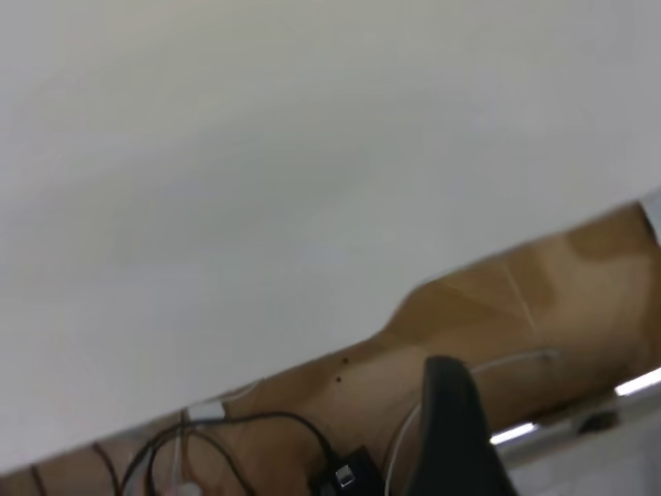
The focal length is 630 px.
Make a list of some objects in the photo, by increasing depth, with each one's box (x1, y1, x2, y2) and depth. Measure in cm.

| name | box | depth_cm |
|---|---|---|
| black cable | [120, 411, 339, 494] | 113.2 |
| white cable | [170, 411, 183, 496] | 113.9 |
| black cable | [92, 443, 122, 496] | 115.0 |
| white cable | [384, 348, 560, 496] | 120.6 |

